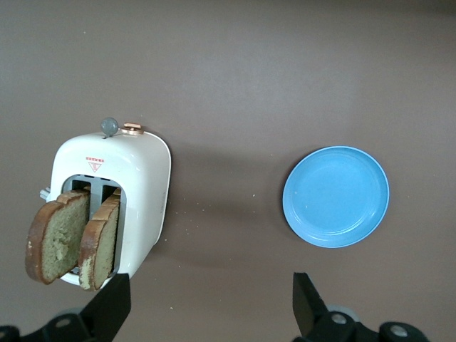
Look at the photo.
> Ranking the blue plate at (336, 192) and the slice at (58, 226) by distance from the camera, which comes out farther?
The blue plate.
